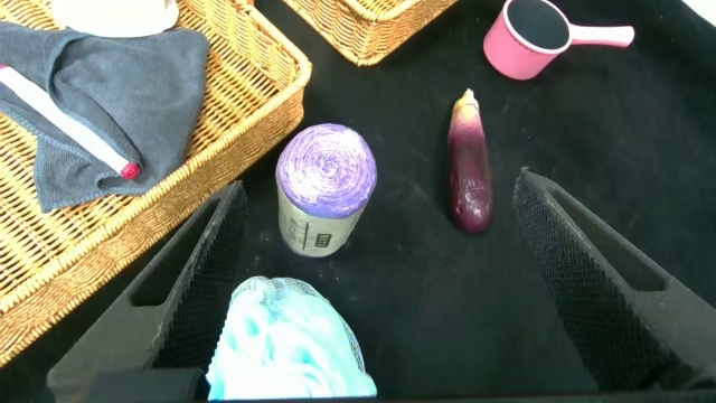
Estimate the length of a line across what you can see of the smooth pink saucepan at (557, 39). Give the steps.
True size ~ 16.7 cm
Edges: (484, 39), (632, 39)
Size in pixels = 632 - 484 = 148 px
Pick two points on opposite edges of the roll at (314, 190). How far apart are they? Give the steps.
True size ~ 5.9 cm
Edges: (278, 190), (373, 190)
Size in pixels = 373 - 278 = 95 px
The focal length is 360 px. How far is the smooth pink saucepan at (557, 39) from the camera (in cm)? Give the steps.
Distance = focal length * true size / size in pixels = 360 * 16.7 / 148 = 40.6 cm
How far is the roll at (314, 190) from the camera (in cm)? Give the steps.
Distance = focal length * true size / size in pixels = 360 * 5.9 / 95 = 22.4 cm
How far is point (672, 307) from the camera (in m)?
0.07
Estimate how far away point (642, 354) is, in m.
0.07
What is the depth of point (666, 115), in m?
0.48
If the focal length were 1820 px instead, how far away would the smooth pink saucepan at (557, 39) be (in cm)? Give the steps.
Distance = focal length * true size / size in pixels = 1820 * 16.7 / 148 = 205.4 cm
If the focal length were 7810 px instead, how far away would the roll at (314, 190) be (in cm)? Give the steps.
Distance = focal length * true size / size in pixels = 7810 * 5.9 / 95 = 485.0 cm
